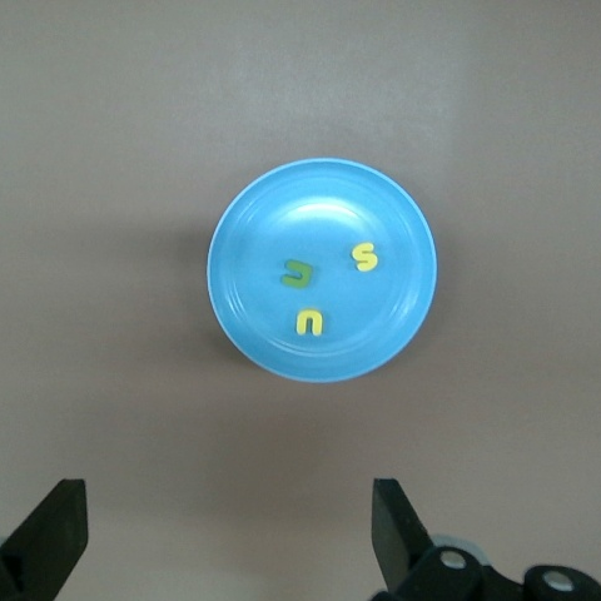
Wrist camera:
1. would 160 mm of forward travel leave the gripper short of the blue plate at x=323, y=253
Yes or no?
Yes.
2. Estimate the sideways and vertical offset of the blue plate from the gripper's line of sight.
65 mm right; 85 mm up.
